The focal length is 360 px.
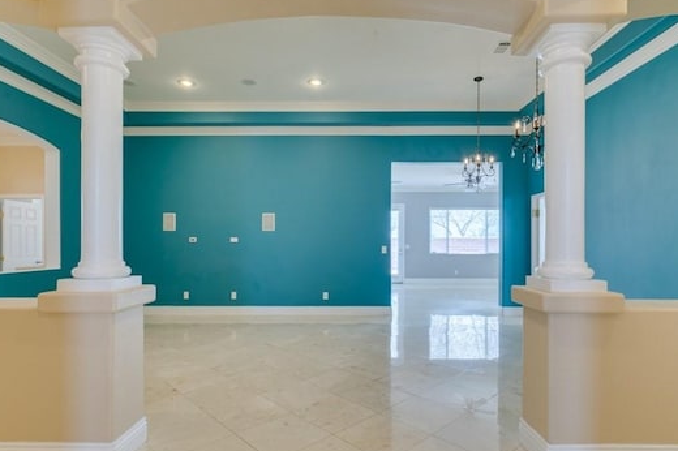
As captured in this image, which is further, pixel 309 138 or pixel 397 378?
pixel 309 138

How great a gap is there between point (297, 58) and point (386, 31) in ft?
3.55

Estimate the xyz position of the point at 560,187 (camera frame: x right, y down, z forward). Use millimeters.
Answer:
(1255, -215, 2059)

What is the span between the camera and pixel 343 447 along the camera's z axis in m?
2.16

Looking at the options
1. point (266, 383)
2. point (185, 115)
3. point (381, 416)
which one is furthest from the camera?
point (185, 115)

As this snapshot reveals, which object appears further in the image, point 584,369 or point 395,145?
point 395,145

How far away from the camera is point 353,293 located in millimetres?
5940

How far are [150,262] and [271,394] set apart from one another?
4.01 meters

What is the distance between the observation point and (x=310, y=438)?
2274 mm

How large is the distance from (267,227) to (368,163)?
6.46 ft

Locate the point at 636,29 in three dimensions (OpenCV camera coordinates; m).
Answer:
(2.52, -1.66, 3.11)

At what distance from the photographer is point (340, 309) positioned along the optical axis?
19.4 ft

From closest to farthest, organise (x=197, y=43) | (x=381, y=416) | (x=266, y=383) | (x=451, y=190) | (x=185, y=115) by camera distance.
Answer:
(x=381, y=416) < (x=266, y=383) < (x=197, y=43) < (x=185, y=115) < (x=451, y=190)

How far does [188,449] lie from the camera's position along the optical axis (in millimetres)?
2153

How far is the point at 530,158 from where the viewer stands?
19.6 feet

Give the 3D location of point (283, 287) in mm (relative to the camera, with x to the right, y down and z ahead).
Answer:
(-917, 1031, 5936)

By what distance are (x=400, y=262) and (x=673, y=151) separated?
8121 mm

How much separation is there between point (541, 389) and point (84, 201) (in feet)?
9.34

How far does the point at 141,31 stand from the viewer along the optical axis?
223 cm

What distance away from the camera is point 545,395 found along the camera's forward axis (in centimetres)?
200

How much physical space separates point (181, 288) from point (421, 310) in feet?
13.9

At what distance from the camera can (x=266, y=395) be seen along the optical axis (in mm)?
2942

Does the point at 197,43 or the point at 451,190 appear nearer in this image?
the point at 197,43
